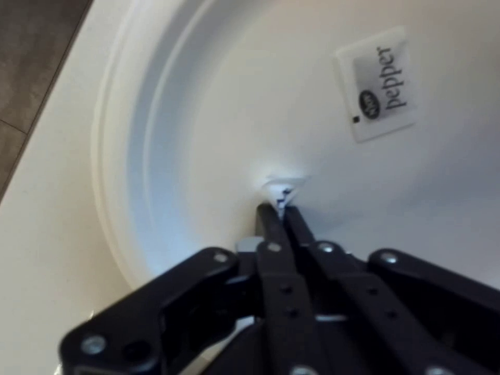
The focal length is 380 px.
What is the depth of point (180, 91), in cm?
14.9
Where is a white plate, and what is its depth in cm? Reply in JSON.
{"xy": [220, 124], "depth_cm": 15.5}
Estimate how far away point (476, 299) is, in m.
0.099
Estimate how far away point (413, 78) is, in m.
0.150
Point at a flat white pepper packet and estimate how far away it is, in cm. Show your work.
Pixel: (384, 86)
Edges: (368, 37), (390, 132)
Apparent size = √((390 − 368)² + (132 − 37)²) = 98 px
Real size ≈ 3.9 cm
Distance = focal length × real size / apparent size = 380 × 3.9 / 98 = 15.1 cm
